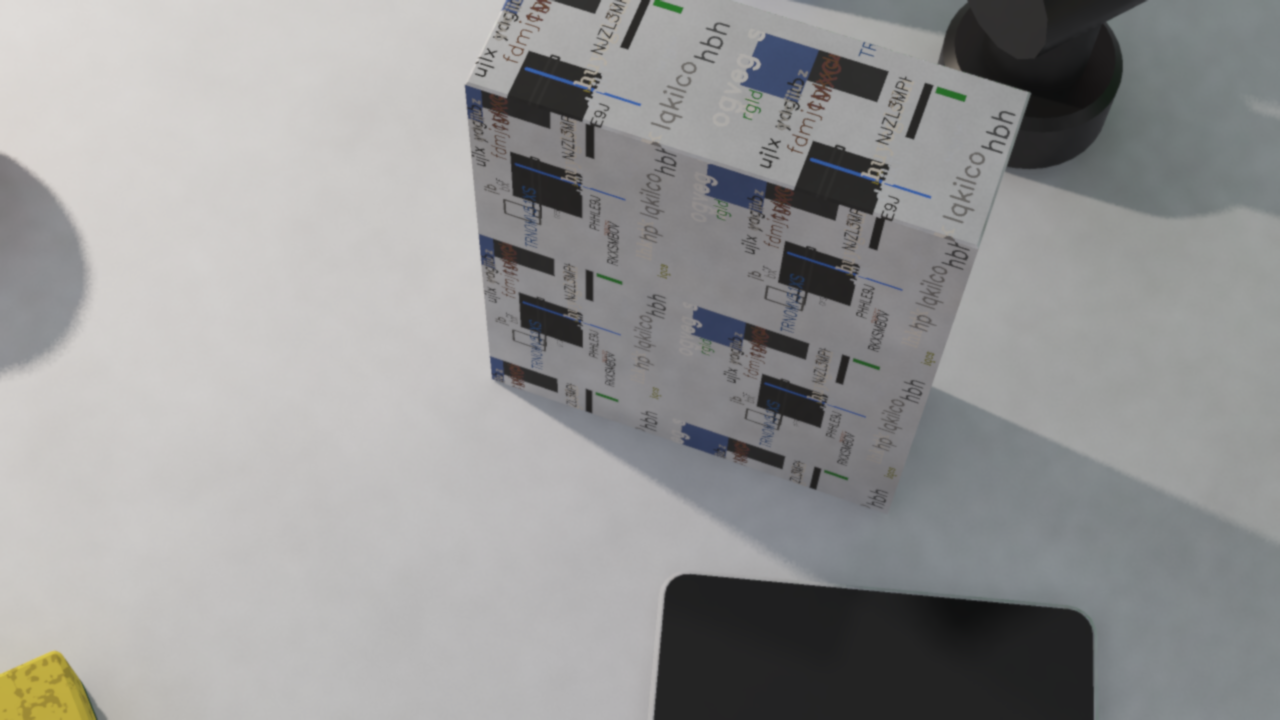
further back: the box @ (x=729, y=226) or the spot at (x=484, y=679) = The spot at (x=484, y=679).
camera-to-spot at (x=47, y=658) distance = 0.687 meters.
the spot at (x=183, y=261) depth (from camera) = 0.799 meters.
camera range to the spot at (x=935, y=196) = 0.587 meters.
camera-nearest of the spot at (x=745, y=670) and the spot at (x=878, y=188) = The spot at (x=878, y=188).
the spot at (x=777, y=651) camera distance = 0.722 meters.
